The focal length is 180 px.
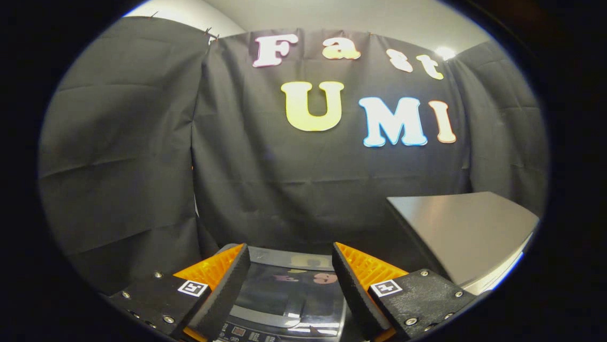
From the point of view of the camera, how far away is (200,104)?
0.756 meters

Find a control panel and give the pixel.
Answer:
(264, 341)

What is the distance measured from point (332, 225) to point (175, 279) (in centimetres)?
84.4

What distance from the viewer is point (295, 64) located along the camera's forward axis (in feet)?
2.729

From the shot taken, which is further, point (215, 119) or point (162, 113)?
point (215, 119)

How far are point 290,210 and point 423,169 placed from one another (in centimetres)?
74.9

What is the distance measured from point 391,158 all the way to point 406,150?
0.344 feet

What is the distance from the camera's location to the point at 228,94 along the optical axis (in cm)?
78.6

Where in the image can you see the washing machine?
(291, 300)

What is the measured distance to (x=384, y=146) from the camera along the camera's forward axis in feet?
2.686

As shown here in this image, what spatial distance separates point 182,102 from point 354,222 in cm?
113.9

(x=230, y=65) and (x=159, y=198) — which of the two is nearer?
(x=159, y=198)

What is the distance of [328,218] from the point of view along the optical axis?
839mm

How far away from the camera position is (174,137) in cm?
64.9

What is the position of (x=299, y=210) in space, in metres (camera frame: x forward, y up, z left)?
(0.842, -0.225, 0.020)

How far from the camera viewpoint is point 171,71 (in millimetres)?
563

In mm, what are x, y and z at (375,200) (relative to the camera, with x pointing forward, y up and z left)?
(829, -171, -366)

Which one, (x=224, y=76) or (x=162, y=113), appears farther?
(x=224, y=76)

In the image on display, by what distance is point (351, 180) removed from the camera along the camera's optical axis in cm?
83.9
